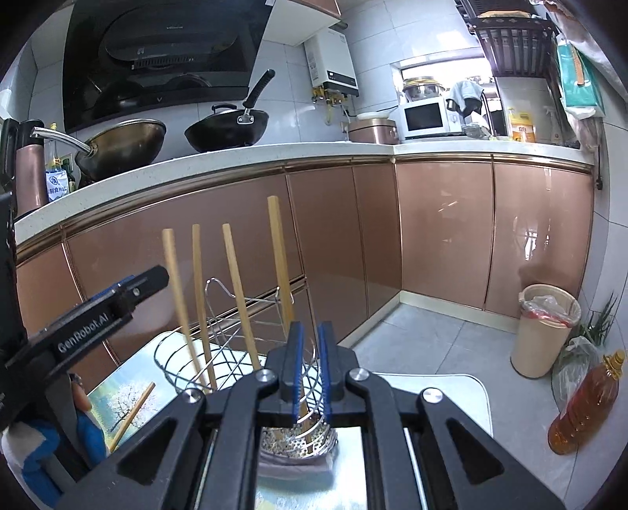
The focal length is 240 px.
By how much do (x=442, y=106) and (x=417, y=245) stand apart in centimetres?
87.1

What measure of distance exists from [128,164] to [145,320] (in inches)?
17.63

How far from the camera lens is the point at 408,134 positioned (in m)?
1.293

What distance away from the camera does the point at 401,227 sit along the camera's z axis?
105.3 centimetres

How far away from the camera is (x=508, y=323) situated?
2.510 ft

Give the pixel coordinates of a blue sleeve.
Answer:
(35, 464)

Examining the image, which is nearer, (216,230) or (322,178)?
(216,230)

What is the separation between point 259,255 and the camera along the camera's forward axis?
0.600m

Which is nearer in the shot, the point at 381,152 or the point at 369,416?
the point at 369,416

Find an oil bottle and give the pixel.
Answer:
(585, 408)

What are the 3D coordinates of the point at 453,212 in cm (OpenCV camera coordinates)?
(57.5, -20.7, 83.4)

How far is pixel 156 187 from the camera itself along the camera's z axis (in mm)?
395

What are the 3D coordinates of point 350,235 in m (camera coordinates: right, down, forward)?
(0.136, -0.100, 0.825)

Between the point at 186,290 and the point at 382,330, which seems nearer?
the point at 186,290

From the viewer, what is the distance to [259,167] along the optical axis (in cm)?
54.5

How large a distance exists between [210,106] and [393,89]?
1156mm

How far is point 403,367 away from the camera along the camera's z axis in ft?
2.684

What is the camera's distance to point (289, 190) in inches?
24.63

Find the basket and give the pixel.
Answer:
[185, 353]

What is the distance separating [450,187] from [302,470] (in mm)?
987

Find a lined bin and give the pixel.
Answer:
[546, 330]
